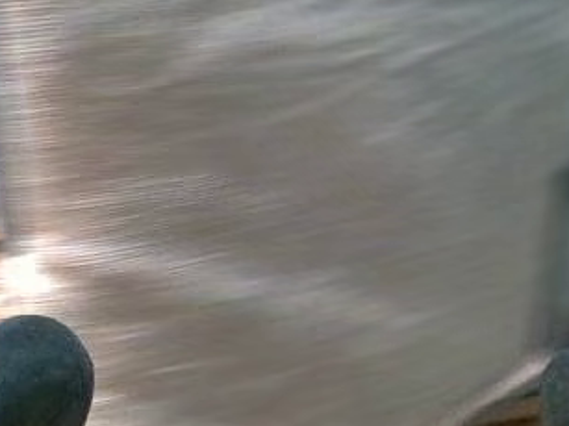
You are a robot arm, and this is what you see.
Estimate depth: the surface at (553, 386). Give it in centimeters.
Answer:
9.9
Report the depth difference of the surface at (484, 41) with respect to the surface at (125, 12). Give it in centimeters.
Answer:
9.4
Estimate depth: the surface at (80, 354). Give it in centimeters.
Answer:
9.8
How much is the distance from the surface at (553, 386) to the surface at (80, 354) (centimeters)?
Answer:
6.4
For this image, determine the depth of the surface at (173, 0). Give it in centimeters.
Answer:
27.7
